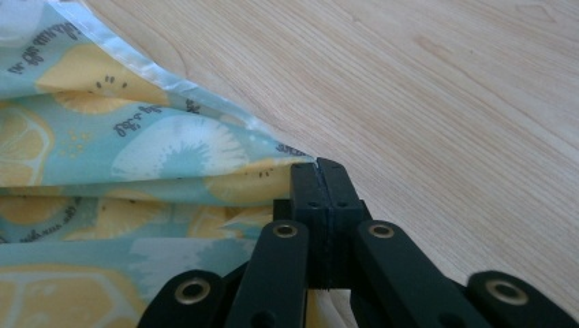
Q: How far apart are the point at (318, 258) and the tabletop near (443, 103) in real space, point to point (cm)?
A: 11.0cm
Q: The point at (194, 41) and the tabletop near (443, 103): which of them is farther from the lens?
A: The point at (194, 41)
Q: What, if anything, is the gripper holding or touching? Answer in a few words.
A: A fruit-patterned cloth
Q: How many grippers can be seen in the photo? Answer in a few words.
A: Just one
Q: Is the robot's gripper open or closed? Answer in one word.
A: Closed
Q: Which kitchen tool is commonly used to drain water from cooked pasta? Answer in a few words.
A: A colander
